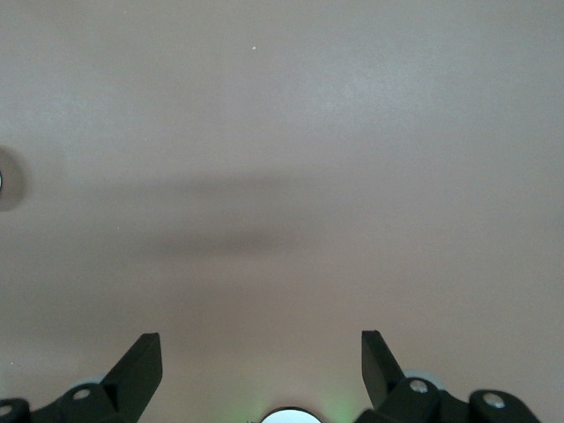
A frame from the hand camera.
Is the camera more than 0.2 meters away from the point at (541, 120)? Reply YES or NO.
YES
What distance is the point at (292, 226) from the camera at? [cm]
Roughly 59.9 centimeters.
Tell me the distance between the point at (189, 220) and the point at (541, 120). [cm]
About 60.1 centimeters, straight-line.
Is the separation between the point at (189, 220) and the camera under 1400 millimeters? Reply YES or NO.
YES
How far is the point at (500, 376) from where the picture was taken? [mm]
About 637 millimeters from the camera.
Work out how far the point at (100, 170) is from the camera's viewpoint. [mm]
Somewhere near 603 millimeters.
